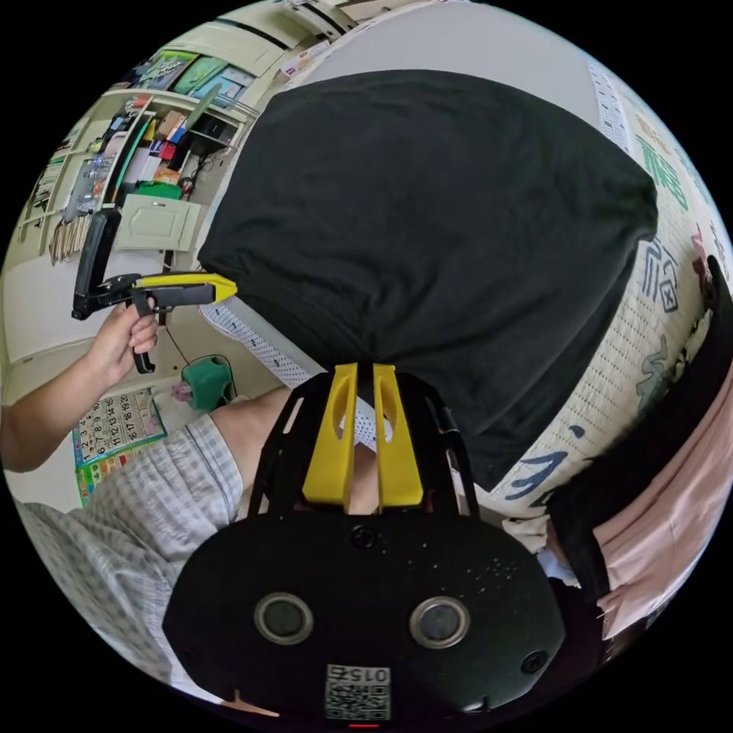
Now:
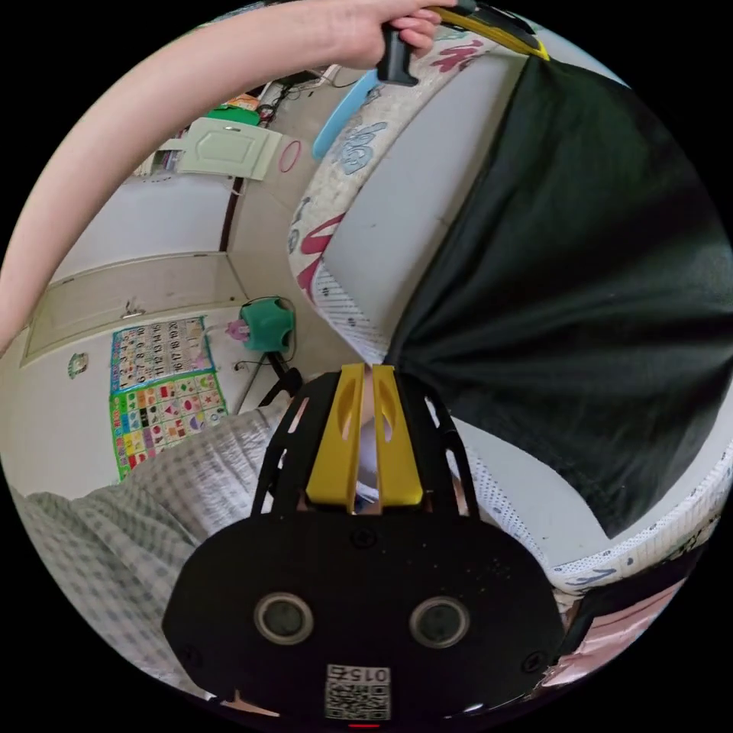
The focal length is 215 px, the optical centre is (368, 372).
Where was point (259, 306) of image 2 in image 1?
[197, 366]
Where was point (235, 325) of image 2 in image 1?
[178, 387]
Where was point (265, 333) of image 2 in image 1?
[206, 390]
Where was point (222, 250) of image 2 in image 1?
[162, 323]
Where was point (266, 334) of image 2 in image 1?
[208, 391]
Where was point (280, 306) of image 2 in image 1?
[217, 363]
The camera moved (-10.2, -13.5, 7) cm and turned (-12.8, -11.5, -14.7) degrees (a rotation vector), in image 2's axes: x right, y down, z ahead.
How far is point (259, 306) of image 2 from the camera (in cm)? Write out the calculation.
Same point in image 1: (197, 366)
Lens distortion: too large to triangulate
Estimated depth ≈ 104.2 cm
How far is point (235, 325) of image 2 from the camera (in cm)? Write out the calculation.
Same point in image 1: (178, 387)
Lens distortion: too large to triangulate
Estimated depth ≈ 99.7 cm
